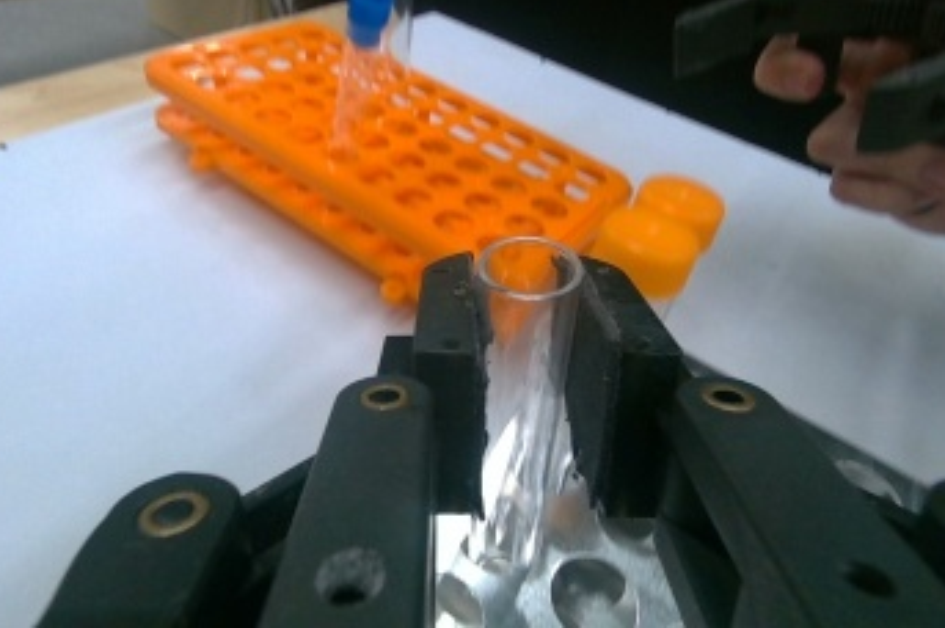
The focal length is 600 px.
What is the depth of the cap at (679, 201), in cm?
14.0
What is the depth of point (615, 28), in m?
1.065
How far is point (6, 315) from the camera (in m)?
0.241
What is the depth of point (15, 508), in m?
0.187
